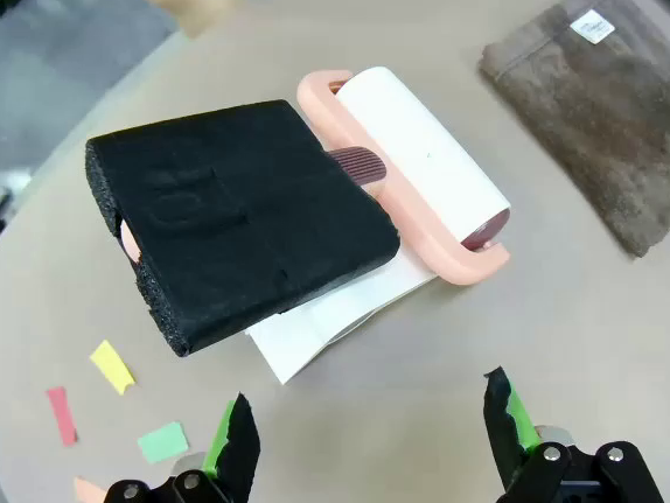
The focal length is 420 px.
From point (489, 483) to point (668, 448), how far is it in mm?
126

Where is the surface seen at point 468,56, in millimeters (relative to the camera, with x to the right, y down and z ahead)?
(92, -133, 259)

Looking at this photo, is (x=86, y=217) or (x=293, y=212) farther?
(x=86, y=217)

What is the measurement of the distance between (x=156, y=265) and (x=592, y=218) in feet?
0.783

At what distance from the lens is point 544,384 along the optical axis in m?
0.215

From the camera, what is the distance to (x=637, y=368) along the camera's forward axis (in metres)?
0.205

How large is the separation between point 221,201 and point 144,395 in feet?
0.629

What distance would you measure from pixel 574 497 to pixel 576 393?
161 mm

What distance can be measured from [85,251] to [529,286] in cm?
30.7

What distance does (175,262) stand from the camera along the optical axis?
0.376ft

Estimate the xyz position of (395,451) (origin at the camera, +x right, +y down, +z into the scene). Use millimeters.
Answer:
(35, 114, 223)

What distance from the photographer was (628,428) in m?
0.199

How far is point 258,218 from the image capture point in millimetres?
133

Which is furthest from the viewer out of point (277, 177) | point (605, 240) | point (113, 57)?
point (113, 57)

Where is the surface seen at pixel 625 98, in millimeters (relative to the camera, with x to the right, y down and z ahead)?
(194, -103, 224)

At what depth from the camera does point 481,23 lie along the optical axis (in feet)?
0.861

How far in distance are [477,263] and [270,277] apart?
0.333 ft

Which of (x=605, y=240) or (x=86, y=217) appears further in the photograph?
(x=86, y=217)

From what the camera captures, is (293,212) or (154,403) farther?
(154,403)

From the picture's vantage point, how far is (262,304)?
0.394 feet

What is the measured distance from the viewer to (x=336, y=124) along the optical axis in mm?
196

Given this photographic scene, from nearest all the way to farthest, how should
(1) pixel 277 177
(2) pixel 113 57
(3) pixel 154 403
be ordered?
(1) pixel 277 177, (3) pixel 154 403, (2) pixel 113 57

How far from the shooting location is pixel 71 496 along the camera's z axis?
251 millimetres
